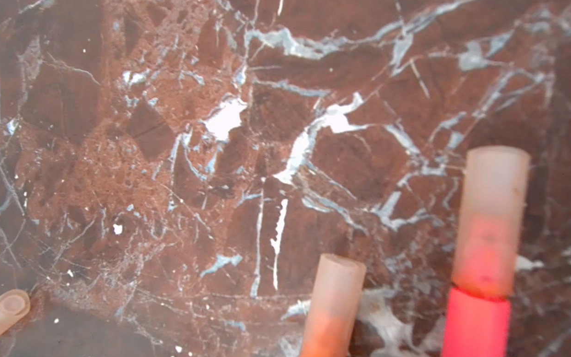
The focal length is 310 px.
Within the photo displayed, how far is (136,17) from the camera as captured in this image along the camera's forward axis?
179 millimetres

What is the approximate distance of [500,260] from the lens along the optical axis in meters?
0.072

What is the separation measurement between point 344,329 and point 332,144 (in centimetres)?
5.9

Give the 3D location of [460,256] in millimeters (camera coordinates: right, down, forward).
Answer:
(49, 20, 79)

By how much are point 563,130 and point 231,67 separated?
0.123 metres

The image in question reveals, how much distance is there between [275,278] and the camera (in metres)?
0.119

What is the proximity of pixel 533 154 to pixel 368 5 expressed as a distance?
0.241ft

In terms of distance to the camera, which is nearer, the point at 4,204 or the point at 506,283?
the point at 506,283

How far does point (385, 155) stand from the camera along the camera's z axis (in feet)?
0.338

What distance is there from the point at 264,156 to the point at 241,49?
4.6 centimetres

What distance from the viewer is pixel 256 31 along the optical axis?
0.454ft

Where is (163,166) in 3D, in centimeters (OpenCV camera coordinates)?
(-5.6, -0.4, 15.7)

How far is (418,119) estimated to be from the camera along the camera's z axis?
9.9cm

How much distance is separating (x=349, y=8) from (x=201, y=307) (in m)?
0.126

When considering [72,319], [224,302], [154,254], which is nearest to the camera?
[224,302]

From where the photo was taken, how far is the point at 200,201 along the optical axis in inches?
5.59

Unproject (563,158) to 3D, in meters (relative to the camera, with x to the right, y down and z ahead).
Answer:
(0.078, -0.005, 0.077)

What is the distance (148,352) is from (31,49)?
19.8 cm

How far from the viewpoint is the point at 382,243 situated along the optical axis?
10.0 cm

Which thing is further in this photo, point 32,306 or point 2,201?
point 2,201

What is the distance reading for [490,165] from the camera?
0.249ft

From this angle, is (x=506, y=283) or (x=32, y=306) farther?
(x=32, y=306)

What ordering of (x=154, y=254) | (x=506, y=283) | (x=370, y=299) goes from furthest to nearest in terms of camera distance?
(x=154, y=254)
(x=370, y=299)
(x=506, y=283)
